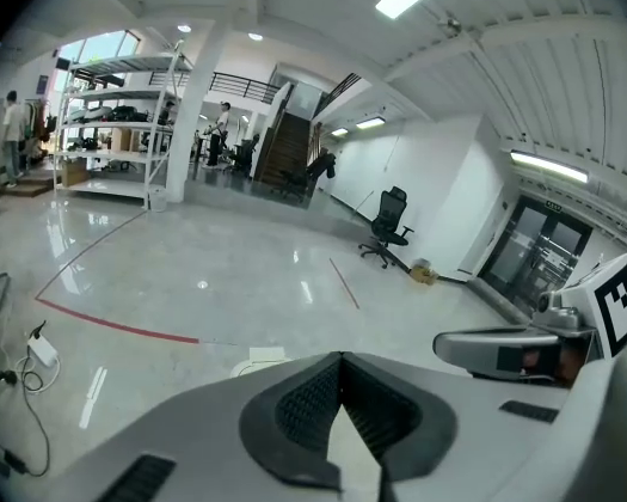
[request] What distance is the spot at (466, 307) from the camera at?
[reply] about 2.19 m
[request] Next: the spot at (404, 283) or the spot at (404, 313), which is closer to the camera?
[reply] the spot at (404, 313)
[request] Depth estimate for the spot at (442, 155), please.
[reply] about 2.32 m
